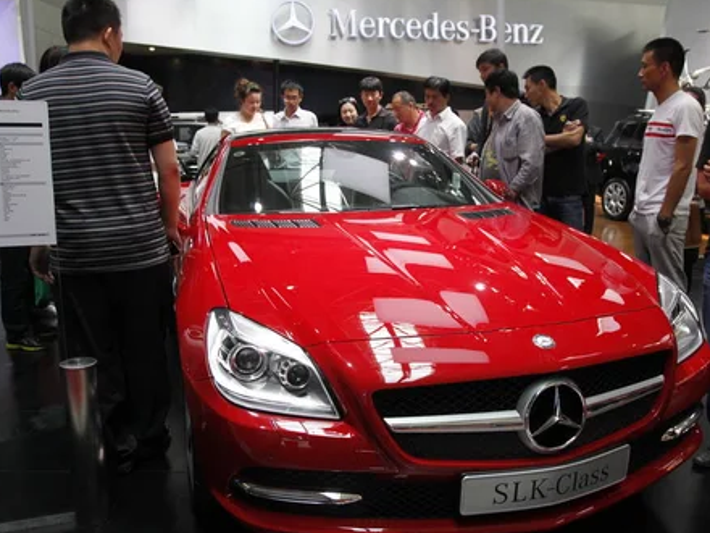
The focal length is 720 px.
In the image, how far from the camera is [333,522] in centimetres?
169

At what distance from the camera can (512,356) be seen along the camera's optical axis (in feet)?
5.58

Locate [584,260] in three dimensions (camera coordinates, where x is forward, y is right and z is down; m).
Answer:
(2.25, 0.73, -0.02)

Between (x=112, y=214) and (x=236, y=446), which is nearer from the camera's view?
(x=236, y=446)

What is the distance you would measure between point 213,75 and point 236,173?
32.3ft

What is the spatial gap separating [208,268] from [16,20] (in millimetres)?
7645

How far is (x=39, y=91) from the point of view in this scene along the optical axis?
7.77 ft

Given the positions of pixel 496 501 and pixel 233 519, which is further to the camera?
pixel 233 519

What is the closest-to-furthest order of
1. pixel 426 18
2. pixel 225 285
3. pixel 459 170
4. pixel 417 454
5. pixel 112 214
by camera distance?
pixel 417 454 → pixel 225 285 → pixel 112 214 → pixel 459 170 → pixel 426 18

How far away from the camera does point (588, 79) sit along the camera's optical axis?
11.4 m

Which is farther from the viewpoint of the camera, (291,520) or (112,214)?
(112,214)

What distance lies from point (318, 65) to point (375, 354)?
371 inches

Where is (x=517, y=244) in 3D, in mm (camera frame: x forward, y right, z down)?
(2354, 536, -72)

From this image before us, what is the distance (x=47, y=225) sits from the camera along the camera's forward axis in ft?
7.71

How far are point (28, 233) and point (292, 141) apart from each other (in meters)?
1.19

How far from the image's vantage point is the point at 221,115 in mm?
11343

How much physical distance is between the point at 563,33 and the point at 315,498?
1078 cm

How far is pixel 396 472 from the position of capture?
5.37ft

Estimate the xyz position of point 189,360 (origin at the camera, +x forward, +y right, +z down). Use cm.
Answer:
(190, -43, 25)

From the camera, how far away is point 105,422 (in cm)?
264

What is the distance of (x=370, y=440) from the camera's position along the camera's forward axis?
1636mm

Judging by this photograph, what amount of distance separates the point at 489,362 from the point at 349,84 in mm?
10703

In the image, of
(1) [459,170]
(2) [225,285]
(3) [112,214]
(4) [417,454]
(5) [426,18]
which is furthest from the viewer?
(5) [426,18]
